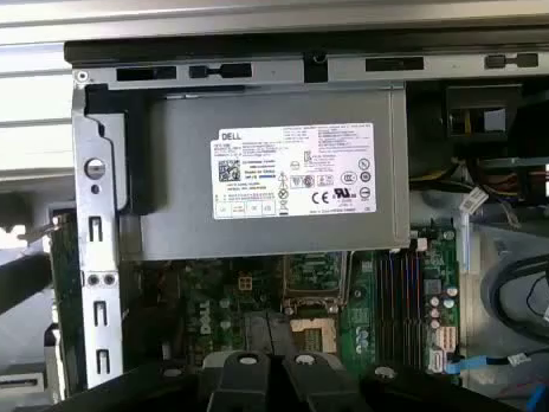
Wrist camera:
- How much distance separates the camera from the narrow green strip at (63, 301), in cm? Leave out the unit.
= 29.4
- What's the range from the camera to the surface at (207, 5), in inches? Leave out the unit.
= 14.3
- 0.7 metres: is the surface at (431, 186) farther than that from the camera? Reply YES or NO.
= NO
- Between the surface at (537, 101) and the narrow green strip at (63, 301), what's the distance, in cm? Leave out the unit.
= 31.3
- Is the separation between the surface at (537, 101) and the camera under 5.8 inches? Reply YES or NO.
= NO
